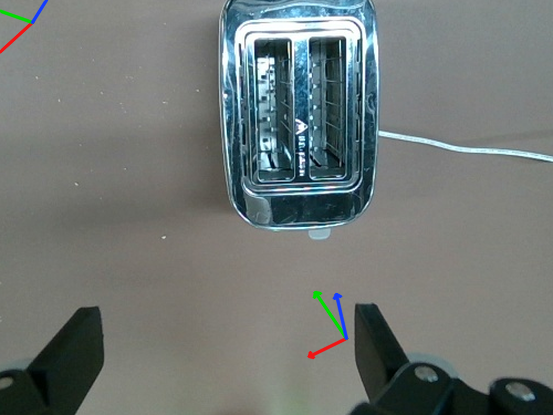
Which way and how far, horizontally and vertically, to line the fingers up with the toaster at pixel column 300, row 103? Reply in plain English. That's 5.5 centimeters right and 8.1 centimeters up.
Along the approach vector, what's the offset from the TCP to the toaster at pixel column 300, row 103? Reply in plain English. 25.8 centimeters along the approach axis.
